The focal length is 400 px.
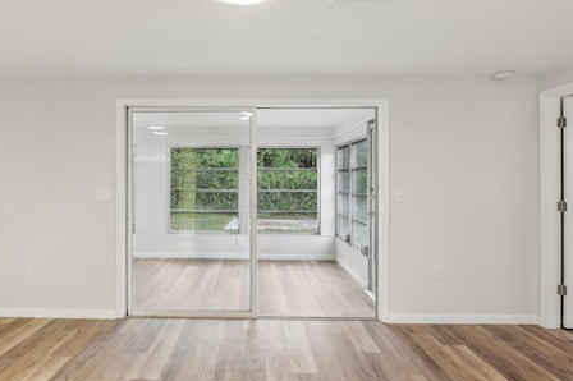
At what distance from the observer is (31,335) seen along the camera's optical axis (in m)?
3.33

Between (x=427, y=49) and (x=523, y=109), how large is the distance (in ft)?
4.91

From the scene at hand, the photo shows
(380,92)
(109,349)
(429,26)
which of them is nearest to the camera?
(429,26)

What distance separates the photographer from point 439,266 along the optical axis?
3977 mm

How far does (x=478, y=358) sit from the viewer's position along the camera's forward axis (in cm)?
325

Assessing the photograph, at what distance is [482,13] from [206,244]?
3.03 m

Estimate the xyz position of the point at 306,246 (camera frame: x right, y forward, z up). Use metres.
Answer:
(0.31, 6.92, -0.92)

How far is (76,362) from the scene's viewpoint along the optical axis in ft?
9.46

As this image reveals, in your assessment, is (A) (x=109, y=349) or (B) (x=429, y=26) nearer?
(B) (x=429, y=26)

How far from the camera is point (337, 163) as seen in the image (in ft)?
23.0

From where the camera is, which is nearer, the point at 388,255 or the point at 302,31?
the point at 302,31

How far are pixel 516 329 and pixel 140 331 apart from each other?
335 cm

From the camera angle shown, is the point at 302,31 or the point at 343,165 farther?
the point at 343,165

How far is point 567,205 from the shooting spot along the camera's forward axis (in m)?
3.88

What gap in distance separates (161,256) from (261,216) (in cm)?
262

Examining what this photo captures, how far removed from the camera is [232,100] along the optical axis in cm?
378

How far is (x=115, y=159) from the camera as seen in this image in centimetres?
374

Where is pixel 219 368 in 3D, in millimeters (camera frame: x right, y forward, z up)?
(-484, 2891, -1254)

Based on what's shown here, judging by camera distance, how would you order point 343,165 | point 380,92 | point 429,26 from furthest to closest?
point 343,165, point 380,92, point 429,26

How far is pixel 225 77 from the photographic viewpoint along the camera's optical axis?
12.3ft

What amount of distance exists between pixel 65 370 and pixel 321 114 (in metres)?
4.17

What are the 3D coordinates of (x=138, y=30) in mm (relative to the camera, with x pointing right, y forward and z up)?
(-953, 2469, 1035)

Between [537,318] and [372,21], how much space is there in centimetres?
325
